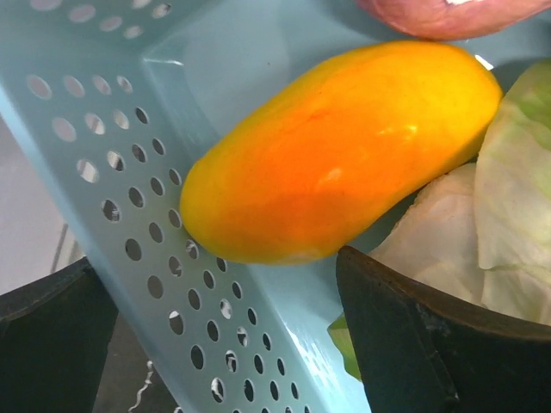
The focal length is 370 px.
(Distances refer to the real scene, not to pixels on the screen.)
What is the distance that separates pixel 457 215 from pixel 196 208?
8.9cm

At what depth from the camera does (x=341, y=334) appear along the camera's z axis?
159 millimetres

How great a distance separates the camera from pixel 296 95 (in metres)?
0.12

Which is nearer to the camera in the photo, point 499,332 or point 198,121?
point 499,332

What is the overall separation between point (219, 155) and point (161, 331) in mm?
63

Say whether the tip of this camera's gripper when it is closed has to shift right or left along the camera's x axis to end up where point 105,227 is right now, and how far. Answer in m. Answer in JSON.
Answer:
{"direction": "left", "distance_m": 0.034}

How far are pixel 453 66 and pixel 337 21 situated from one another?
48 mm

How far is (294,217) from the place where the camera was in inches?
4.97

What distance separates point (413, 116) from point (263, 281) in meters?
0.11

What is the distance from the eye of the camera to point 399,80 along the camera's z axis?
12.0 cm

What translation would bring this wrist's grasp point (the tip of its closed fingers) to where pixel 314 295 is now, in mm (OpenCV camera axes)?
(38, 26, 44)

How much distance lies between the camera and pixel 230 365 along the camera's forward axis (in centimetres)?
14.8

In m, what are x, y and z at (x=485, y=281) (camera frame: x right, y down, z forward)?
(0.065, 0.023, 0.122)

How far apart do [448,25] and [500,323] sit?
0.09 metres

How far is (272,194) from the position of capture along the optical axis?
0.12 metres

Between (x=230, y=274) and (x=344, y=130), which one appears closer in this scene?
(x=344, y=130)

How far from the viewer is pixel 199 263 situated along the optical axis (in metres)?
0.15

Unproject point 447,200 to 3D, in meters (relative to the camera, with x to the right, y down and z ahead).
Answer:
(0.057, -0.002, 0.131)

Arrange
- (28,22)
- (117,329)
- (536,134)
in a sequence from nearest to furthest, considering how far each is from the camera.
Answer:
(28,22) < (536,134) < (117,329)

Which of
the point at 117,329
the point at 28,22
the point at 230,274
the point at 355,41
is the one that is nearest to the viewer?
the point at 28,22

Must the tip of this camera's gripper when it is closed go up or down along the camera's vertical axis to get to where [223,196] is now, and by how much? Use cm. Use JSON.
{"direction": "up", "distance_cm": 2.3}

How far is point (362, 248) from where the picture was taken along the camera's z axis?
17.3 centimetres

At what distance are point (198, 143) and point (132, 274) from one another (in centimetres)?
7.4

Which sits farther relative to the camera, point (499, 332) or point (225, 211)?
point (225, 211)

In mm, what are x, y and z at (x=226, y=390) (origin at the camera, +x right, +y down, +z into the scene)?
(-19, 70, 140)

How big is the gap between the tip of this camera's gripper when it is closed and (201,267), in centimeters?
1.3

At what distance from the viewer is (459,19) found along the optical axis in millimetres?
115
